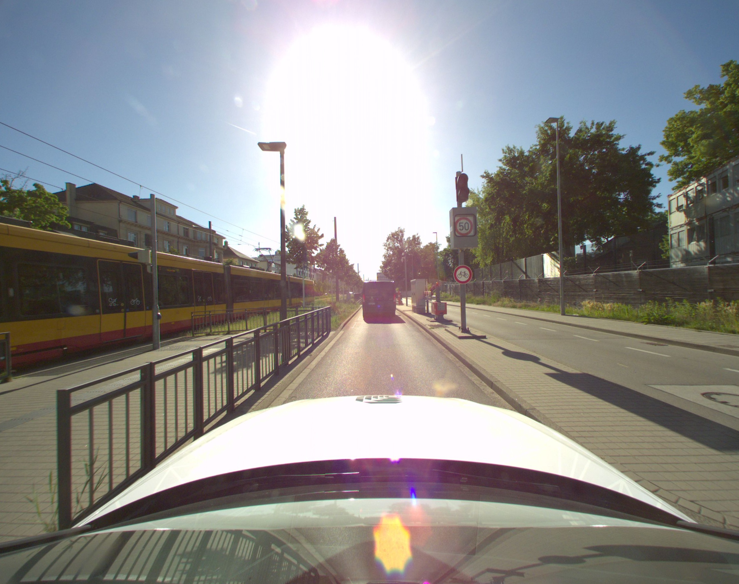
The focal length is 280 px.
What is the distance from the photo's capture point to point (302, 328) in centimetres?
665

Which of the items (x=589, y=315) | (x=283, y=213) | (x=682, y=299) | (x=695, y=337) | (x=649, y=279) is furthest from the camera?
(x=589, y=315)

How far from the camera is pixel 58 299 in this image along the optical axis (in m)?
6.84

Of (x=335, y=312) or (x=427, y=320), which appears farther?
(x=335, y=312)

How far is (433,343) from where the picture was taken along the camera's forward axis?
784cm

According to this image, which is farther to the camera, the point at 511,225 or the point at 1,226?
the point at 511,225

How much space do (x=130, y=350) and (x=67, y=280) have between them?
2.25 m

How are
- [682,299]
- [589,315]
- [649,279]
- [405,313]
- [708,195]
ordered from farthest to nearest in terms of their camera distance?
[708,195], [405,313], [589,315], [649,279], [682,299]

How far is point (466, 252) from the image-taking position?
70.4 m

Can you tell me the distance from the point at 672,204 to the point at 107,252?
120 feet

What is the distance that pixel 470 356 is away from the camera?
575 centimetres

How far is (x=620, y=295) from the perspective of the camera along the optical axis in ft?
42.8

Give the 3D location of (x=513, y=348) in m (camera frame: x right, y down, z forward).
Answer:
(3.20, 1.31, 6.40)

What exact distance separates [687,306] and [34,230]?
19578 millimetres

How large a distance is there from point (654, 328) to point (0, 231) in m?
17.6

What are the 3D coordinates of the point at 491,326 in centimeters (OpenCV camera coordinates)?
(484, 146, 1148)

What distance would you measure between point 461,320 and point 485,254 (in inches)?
1568

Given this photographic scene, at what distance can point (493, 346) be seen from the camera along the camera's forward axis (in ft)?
21.8

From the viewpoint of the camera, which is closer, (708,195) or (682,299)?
(682,299)

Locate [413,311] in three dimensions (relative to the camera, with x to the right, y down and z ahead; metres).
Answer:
(2.63, 1.40, 18.84)

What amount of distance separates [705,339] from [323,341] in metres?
10.2

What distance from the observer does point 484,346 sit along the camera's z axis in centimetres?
670

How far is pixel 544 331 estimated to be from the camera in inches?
388
